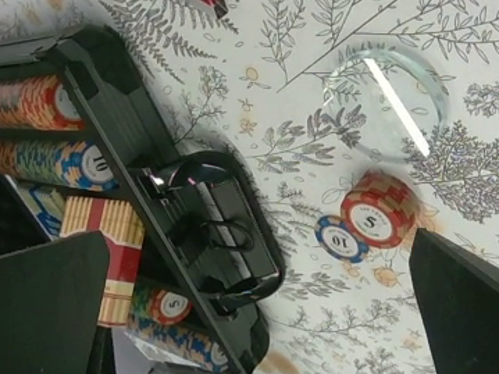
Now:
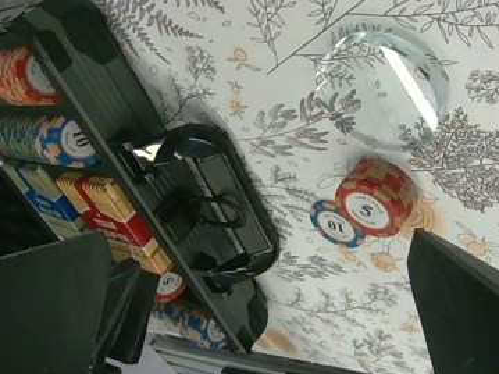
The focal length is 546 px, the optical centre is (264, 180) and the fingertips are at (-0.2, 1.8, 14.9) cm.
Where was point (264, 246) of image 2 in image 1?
[271, 270]
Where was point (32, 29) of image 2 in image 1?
[64, 60]
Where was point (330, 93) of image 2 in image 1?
[336, 109]
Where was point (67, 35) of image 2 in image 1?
[95, 66]
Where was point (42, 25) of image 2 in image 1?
[73, 56]
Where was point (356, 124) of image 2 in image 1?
[361, 138]
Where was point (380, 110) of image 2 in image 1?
[384, 124]
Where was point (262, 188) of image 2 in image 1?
[268, 205]
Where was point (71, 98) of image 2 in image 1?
[95, 123]
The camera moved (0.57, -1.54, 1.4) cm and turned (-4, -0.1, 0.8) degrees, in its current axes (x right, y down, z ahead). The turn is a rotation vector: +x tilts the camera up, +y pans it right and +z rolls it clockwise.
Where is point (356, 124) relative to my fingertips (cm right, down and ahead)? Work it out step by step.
Same point in image 1: (361, 138)
Lens distortion: small
Without the rotation = (361, 138) rotated by (4, 0.1, -0.8) degrees = (362, 98)
Parallax in y = 98 - 124 = -26 px
Pixels from centre = 98 - 180 = -82 px
Depth = (focal length · move down - pixels from centre · move ahead) / parallax = (546 · (-1.54) - (-82) · 1.4) / (-26) = (-840.84 - (-114.8)) / (-26) = -726.04 / (-26) = 27.9 cm
Right of the camera = (x - centre x) · depth / focal length = (356 - 264) · 27.9 / 546 = 4.7 cm
Down from the camera = (y - centre y) · depth / focal length = (124 - 180) · 27.9 / 546 = -2.9 cm
From the fingertips = (right, down, depth) - fingertips = (4.7, -2.9, 27.9) - (-0.2, 1.8, 14.9) = (4.9, -4.7, 13.0) cm
Would closing now pinch that exact spot? no
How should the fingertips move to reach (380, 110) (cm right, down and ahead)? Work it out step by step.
Same point in image 1: (384, 124)
Lens distortion: small
Without the rotation = (384, 124) rotated by (4, 0.1, -0.8) degrees = (385, 83)
Parallax in y = 83 - 110 = -27 px
Pixels from centre = 83 - 180 = -97 px
Depth = (focal length · move down - pixels from centre · move ahead) / parallax = (546 · (-1.54) - (-97) · 1.4) / (-27) = (-840.84 - (-135.8)) / (-27) = -705.04 / (-27) = 26.1 cm
Right of the camera = (x - centre x) · depth / focal length = (380 - 264) · 26.1 / 546 = 5.5 cm
Down from the camera = (y - centre y) · depth / focal length = (110 - 180) · 26.1 / 546 = -3.3 cm
From the fingertips = (right, down, depth) - fingertips = (5.5, -3.3, 26.1) - (-0.2, 1.8, 14.9) = (5.7, -5.1, 11.2) cm
Would closing now pinch that exact spot? no
